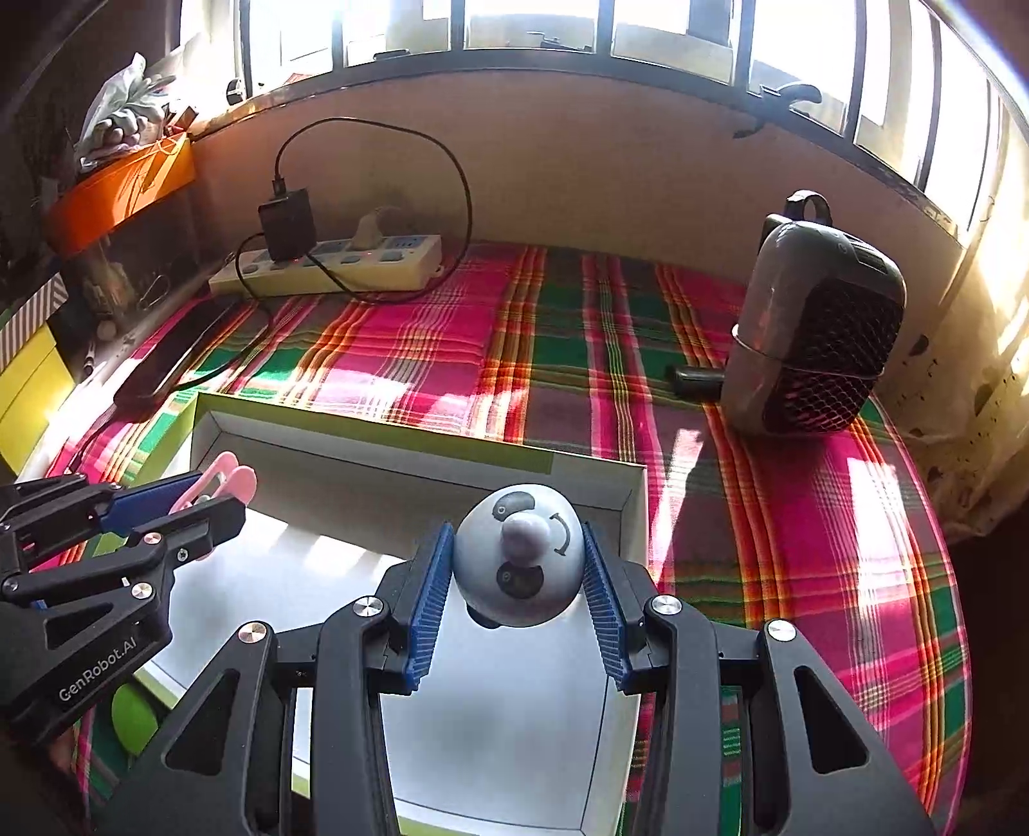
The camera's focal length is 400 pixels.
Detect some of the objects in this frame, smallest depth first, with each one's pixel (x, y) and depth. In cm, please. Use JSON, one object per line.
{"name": "white cardboard box", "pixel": [508, 732], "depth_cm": 11.4}
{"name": "gray portable speaker", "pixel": [819, 325], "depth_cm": 14.6}
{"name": "black power adapter", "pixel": [287, 222], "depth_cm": 29.3}
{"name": "white power strip", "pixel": [406, 262], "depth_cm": 30.2}
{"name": "white plug", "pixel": [368, 235], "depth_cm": 32.4}

